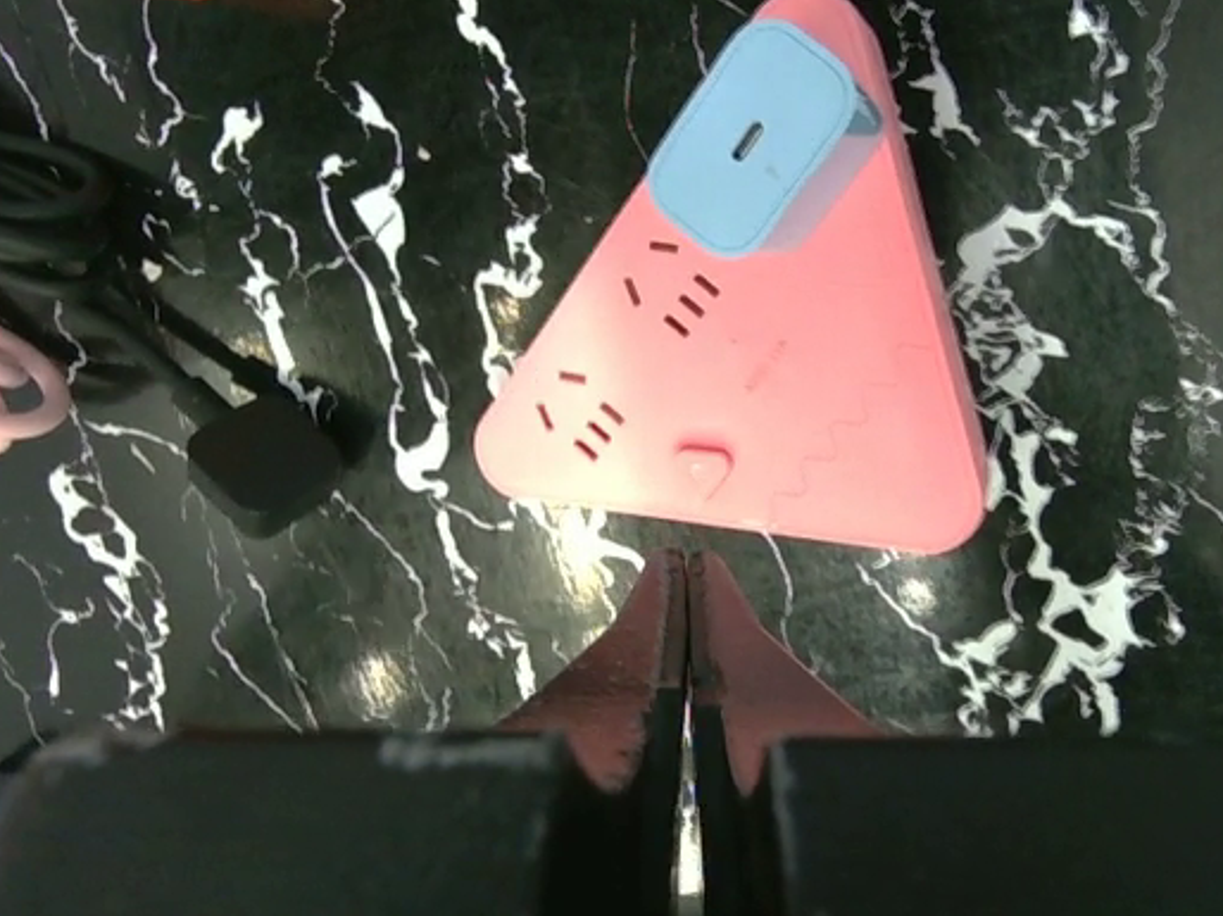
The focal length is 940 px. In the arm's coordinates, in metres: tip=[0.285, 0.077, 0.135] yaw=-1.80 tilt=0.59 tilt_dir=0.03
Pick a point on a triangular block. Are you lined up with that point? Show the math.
Triangular block: at (760, 398)
Spot straight below the gripper: (750, 426)
Error right in the image ~ 0.002 m
Error up in the image ~ 0.008 m
Image right, in the arm's axes = (cos(yaw), sin(yaw)) = (cos(-1.80), sin(-1.80)) = (-0.227, -0.974)
Image up, in the arm's axes = (-sin(yaw), cos(yaw)) = (0.974, -0.227)
Move = error right * image right + error up * image up = 0.002 * (-0.227, -0.974) + 0.008 * (0.974, -0.227) = (0.007, -0.004) m
Target = tip + move = (0.285, 0.077) + (0.007, -0.004) = (0.292, 0.073) m
Length of the move = sqrt(0.007**2 + (-0.004)**2) = 0.008 m
Lined up (within 0.02 m)? 0.008 < 0.02, so yes
